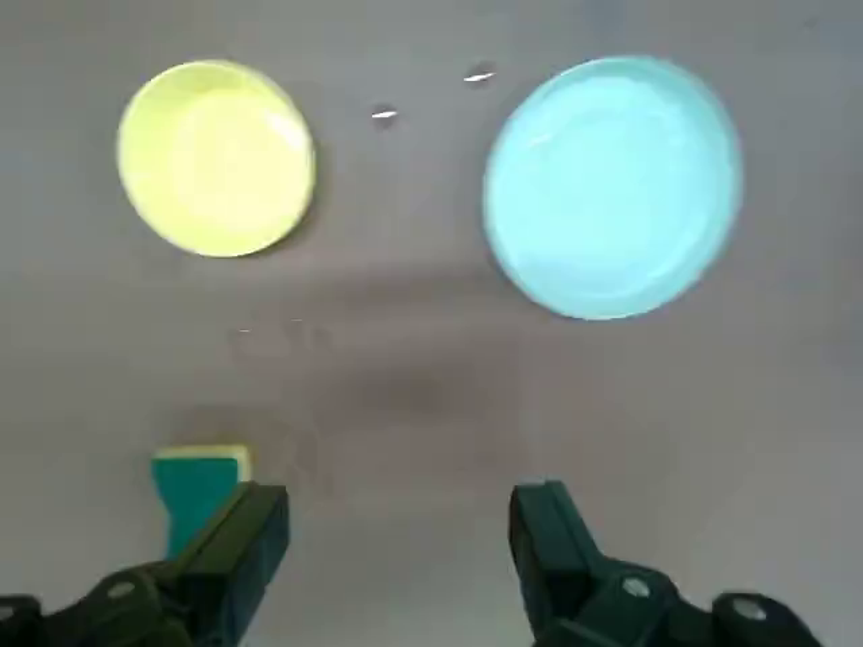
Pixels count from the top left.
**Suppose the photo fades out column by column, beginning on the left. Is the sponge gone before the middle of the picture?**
Yes

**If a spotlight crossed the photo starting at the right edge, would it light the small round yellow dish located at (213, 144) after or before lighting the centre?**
After

